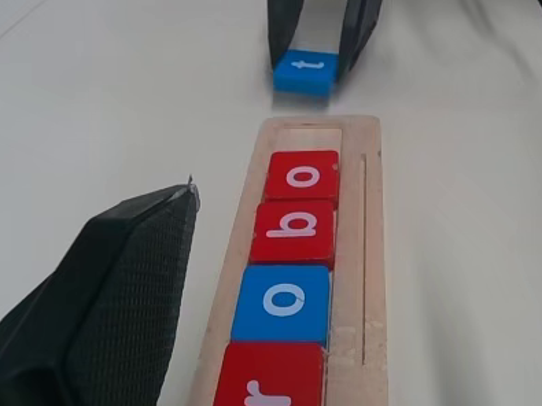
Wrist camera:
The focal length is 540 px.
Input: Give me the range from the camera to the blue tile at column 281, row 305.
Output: 18.1cm.
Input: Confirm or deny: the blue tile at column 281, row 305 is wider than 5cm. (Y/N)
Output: N.
